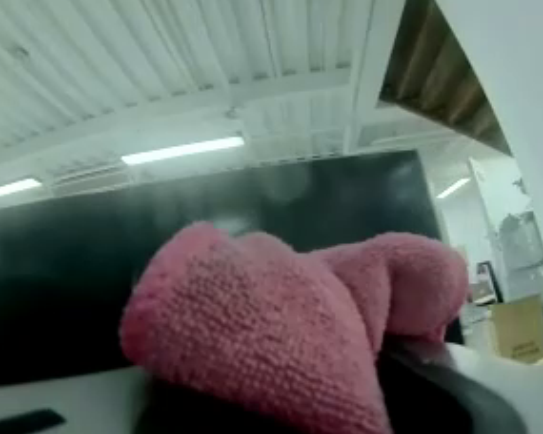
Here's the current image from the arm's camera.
In this picture, how far from the camera is pixel <321, 61> (feet)? Leave out the unit. -> 7.3
What's the camera's distance to pixel <172, 46> (feet)? Leave out the unit. -> 6.3
what's the gap in depth from pixel <279, 67> to pixel <422, 124>
Give it in feet. Leave out the unit. -> 2.3
